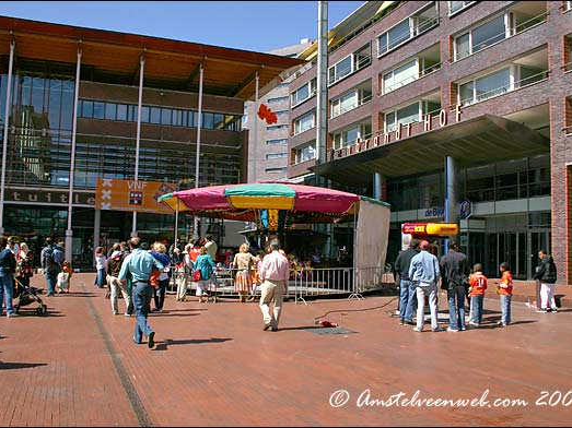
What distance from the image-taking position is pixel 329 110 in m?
43.6

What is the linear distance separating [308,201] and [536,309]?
22.6 feet

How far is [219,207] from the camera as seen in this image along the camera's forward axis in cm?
1709

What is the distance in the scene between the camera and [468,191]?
28478 millimetres

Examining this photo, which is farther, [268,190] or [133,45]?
[133,45]

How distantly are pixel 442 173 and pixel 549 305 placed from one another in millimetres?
17329

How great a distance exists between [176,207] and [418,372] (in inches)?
496

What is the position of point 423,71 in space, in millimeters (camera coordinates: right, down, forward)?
(6340, -6571, 24378)

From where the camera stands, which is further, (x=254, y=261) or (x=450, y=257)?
(x=254, y=261)

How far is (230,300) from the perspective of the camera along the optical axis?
51.2 feet

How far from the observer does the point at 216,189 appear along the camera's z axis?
623 inches

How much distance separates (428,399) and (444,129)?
66.6 feet

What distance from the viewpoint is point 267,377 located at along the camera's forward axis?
260 inches

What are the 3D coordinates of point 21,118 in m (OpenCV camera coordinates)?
(-18.00, -6.51, 35.36)

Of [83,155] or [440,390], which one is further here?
[83,155]

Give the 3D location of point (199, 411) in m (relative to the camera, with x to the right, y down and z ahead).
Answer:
(-0.86, 1.97, 5.23)

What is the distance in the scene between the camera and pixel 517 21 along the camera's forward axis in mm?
4999

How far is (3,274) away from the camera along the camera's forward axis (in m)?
11.1

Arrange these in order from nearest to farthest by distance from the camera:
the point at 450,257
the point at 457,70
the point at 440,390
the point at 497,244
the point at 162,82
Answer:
the point at 440,390 < the point at 450,257 < the point at 457,70 < the point at 497,244 < the point at 162,82

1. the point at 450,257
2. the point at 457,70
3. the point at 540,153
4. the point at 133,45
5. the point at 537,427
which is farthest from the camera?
the point at 133,45

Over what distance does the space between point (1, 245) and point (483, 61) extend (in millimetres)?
10336

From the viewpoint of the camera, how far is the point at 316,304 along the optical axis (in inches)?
583

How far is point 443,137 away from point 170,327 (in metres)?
18.2
